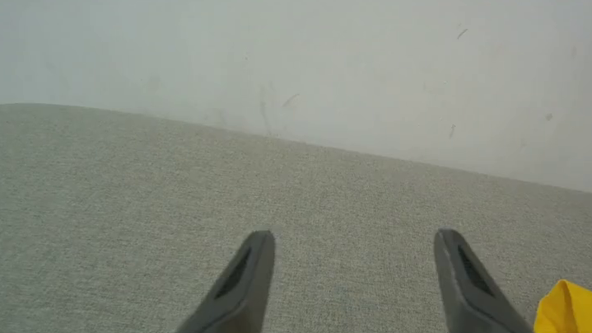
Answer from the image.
Could you estimate how far point [104, 127] is from the camera, in cm? Leave out the unit. 43.3
Quick one: depth of point [347, 232], in cm? Leave out the unit. 29.6
How far is point [347, 232] away from point [104, 127], in cm? Leave out the unit. 27.5
whats closer to the camera point [567, 30] or point [110, 67] point [567, 30]
From point [376, 269], how far is point [468, 175], in cm? Leave out the unit. 19.0
which one closer to camera, point [230, 70] or point [468, 175]? point [468, 175]
dist point [567, 30] to point [110, 67], in cm? Leave out the unit. 59.5
